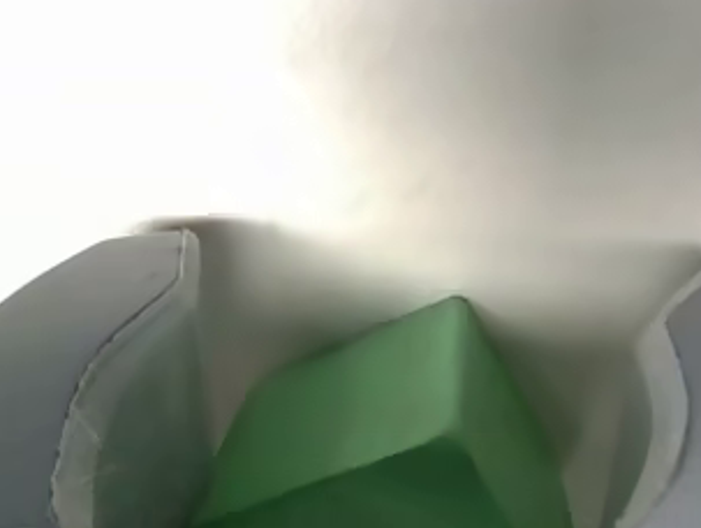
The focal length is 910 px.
- Camera-to-point [65, 174] range?
Options: 8.4 cm | 14.4 cm
- 14.4 cm
- What depth does the camera see point [570, 147] at?
Options: 13.3 cm | 7.1 cm
- 13.3 cm
- Is the camera more than 20 cm away from point [579, 93]?
Options: No | Yes
- No
- Along the viewing direction, how far away is point [56, 42]?
Options: 6.2 cm | 13.6 cm
- 13.6 cm
- Can you tell how far point [281, 33] is from the camera?
Options: 20.1 cm | 8.6 cm | 5.6 cm | 13.2 cm
- 13.2 cm
- How far into the scene is point [79, 100], counting from the camera?
Options: 3.3 cm | 6.7 cm | 28.7 cm | 13.9 cm
- 13.9 cm
- depth from camera for point [556, 75]
Options: 12.9 cm | 6.1 cm | 2.9 cm
- 12.9 cm
